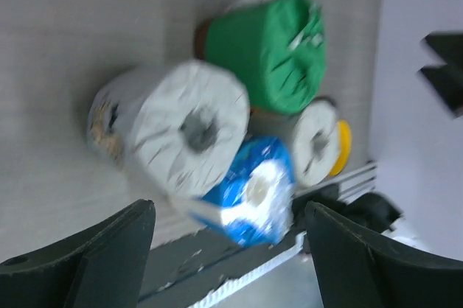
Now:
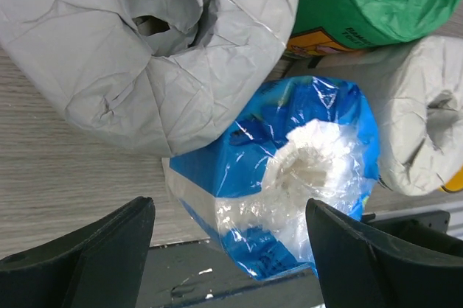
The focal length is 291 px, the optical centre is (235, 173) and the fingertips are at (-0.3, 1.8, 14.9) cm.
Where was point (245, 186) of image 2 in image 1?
[235, 201]
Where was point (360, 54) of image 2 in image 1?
[274, 114]
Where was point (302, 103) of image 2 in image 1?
[255, 155]
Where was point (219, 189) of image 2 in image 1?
[222, 205]
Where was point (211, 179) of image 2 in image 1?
[218, 200]
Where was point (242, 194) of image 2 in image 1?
[234, 205]
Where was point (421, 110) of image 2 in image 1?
[308, 144]
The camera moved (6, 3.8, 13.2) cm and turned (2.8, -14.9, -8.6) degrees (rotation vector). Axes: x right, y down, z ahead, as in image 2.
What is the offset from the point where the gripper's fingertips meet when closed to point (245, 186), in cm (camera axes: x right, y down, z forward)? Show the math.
Match in image 1: (235, 201)
Lens distortion: small
With the camera's turn undone = (235, 201) rotated by (-2.8, 14.9, 8.6) degrees = (307, 222)
Disparity in x = 307 - 245 = 62 px
Pixels from centre = 307 - 235 = 72 px
Depth = (focal length * move right - pixels from centre * move ahead) / disparity = (291 * 6 - 72 * 13.2) / 62 = (1746 - 950.4) / 62 = 795.6 / 62 = 12.8 cm
Right of the camera = (x - centre x) * depth / focal length = (245 - 235) * 12.8 / 291 = 0.4 cm
Down from the camera = (y - centre y) * depth / focal length = (186 - 173) * 12.8 / 291 = 0.6 cm
Offset = (right, down, depth) - fingertips = (0.4, 0.6, 12.8) - (-0.3, 1.8, 14.9) = (0.7, -1.2, -2.1) cm
Would closing now pinch that exact spot? no
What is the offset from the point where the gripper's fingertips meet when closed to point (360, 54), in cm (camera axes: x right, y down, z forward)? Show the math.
Match in image 1: (274, 114)
Lens distortion: small
With the camera's turn undone = (274, 114) rotated by (-2.8, 14.9, 8.6) degrees = (363, 138)
Disparity in y = 138 - 54 = 84 px
Pixels from centre = 138 - 173 = -35 px
Depth = (focal length * move down - pixels from centre * move ahead) / disparity = (291 * 3.8 - (-35) * 13.2) / 84 = (1105.8 - (-462)) / 84 = 1567.8 / 84 = 18.7 cm
Right of the camera ≈ 8.1 cm
Down from the camera ≈ -7.8 cm
Offset = (right, down, depth) - fingertips = (8.1, -7.8, 18.7) - (-0.3, 1.8, 14.9) = (8.4, -9.6, 3.8) cm
Would closing now pinch that exact spot? no
